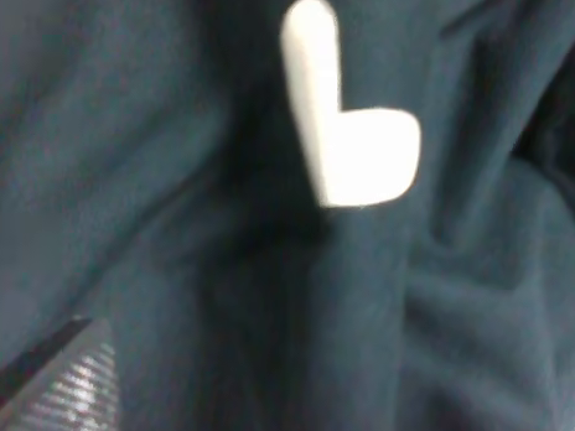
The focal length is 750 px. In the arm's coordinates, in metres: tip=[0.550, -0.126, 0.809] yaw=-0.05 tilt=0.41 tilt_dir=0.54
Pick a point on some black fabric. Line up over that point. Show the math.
Black fabric: at (441, 328)
Spot straight below the gripper: (288, 254)
Error right in the image ≈ 0.038 m
Error up in the image ≈ -0.020 m
Image right, in the arm's axes = (cos(yaw), sin(yaw)) = (cos(-0.05), sin(-0.05)) = (0.999, -0.050)
Image up, in the arm's axes = (-sin(yaw), cos(yaw)) = (0.050, 0.999)
Move = error right × image right + error up × image up = 0.038 × (0.999, -0.050) + (-0.020) × (0.050, 0.999) = (0.037, -0.022) m
Goal = tip + move = (0.550, -0.126) + (0.037, -0.022) = (0.587, -0.148) m
Distance to move = √(0.037² + (-0.022)²) = 0.043 m
Already lined up (within 0.02 m)? 0.043 ≥ 0.02, so no
